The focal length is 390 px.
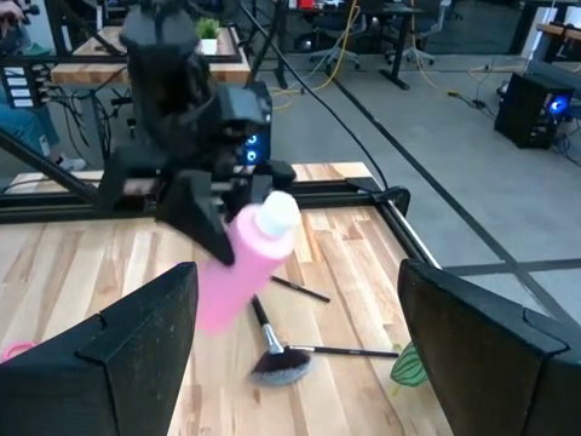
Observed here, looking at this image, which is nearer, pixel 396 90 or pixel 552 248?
pixel 552 248

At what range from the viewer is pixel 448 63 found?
17.460 ft

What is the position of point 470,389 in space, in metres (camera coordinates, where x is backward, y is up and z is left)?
(-0.084, -0.036, -0.037)

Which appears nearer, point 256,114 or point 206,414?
point 256,114

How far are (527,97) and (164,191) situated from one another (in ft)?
11.943

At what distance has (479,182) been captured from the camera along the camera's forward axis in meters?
2.755

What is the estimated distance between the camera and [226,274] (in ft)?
1.060

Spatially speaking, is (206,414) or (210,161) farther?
(206,414)

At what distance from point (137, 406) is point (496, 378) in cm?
6.7

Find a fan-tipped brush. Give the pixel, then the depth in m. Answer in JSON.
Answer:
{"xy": [279, 361], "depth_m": 0.464}

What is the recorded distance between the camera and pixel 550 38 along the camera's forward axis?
133.09 inches

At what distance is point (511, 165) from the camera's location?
3006mm

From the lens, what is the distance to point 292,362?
0.463m

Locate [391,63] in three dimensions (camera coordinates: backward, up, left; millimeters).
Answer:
(-5085, 1971, -1285)

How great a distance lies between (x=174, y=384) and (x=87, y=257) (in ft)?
1.946

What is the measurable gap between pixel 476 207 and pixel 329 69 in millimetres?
2970

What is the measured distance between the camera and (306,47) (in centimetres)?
478.9

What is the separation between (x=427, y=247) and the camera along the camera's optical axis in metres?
2.110
